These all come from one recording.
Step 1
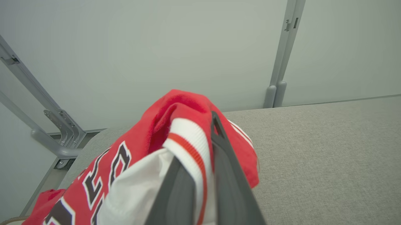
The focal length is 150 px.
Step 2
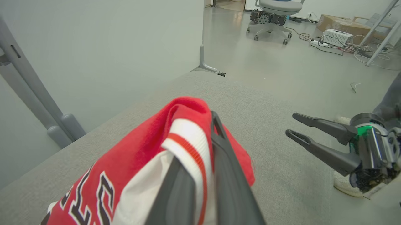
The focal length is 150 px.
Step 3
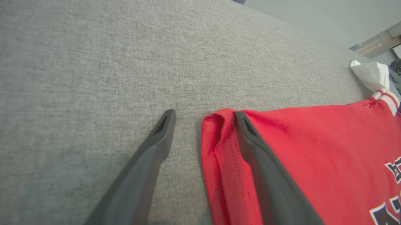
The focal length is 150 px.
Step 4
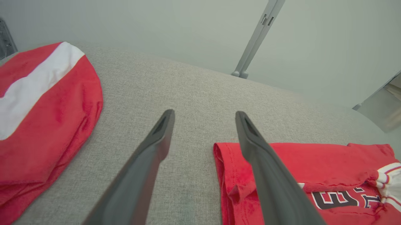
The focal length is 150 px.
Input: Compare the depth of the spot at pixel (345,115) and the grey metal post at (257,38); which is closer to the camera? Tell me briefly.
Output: The spot at pixel (345,115) is closest.
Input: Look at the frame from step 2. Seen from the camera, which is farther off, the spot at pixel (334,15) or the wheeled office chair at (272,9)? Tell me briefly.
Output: It would be the spot at pixel (334,15).
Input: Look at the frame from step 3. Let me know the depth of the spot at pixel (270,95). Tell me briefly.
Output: 13.0 centimeters.
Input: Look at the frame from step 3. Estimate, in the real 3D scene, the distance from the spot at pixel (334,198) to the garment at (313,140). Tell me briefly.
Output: It's about 4.6 centimeters.
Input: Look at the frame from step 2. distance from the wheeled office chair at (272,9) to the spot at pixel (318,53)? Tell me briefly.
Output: I get 71.1 centimeters.
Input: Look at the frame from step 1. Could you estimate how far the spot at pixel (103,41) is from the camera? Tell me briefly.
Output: It's about 49.6 centimeters away.
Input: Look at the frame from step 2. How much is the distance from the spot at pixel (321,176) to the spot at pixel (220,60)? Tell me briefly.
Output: It's about 125.2 centimeters.
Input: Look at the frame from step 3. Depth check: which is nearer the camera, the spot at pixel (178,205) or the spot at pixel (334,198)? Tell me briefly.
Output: The spot at pixel (178,205) is closest.
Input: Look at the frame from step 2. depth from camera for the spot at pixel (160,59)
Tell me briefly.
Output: It's roughly 82.6 centimeters from the lens.
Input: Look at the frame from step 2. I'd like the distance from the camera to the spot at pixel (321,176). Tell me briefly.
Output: I'd estimate 30.6 centimeters.
